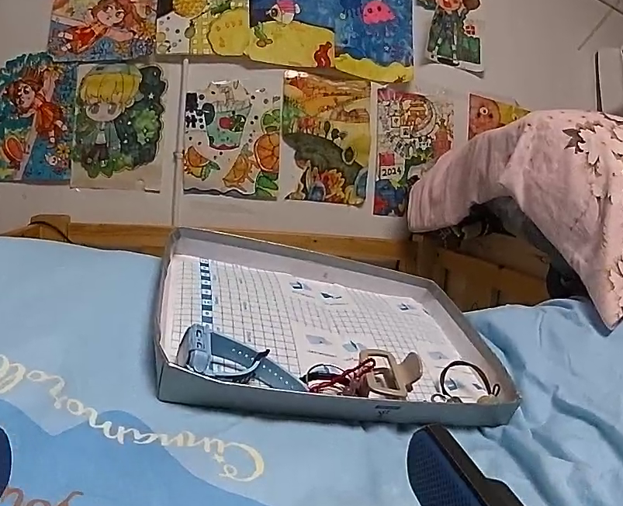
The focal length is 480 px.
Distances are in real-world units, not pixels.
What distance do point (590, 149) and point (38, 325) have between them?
2.809ft

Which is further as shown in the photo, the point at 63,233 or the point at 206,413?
the point at 63,233

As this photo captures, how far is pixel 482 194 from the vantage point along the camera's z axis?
3.195 feet

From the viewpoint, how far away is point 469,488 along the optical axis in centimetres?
8.4

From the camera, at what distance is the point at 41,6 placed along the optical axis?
107.5cm

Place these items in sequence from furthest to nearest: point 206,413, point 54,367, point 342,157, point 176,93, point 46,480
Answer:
point 342,157 → point 176,93 → point 206,413 → point 54,367 → point 46,480

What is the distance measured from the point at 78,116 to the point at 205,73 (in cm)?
36.6

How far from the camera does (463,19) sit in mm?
1362

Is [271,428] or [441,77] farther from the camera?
[441,77]

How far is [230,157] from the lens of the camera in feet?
4.161

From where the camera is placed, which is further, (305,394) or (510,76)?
(510,76)

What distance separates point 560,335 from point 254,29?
1082 mm

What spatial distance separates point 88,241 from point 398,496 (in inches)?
44.07

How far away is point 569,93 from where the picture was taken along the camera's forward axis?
149.3 centimetres

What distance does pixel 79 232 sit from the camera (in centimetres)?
117.0

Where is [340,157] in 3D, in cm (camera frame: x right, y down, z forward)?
(8.6, -26.9, 133.7)

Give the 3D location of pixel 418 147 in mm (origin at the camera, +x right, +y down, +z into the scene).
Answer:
(327, -314, 1386)

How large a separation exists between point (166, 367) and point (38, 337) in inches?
3.83

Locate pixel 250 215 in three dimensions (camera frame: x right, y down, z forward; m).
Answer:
(-0.166, -0.103, 1.304)

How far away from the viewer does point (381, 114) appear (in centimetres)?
134.4

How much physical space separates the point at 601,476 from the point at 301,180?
3.665 ft

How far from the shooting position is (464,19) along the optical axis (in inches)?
53.70

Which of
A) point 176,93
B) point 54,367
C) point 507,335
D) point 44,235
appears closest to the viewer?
point 54,367
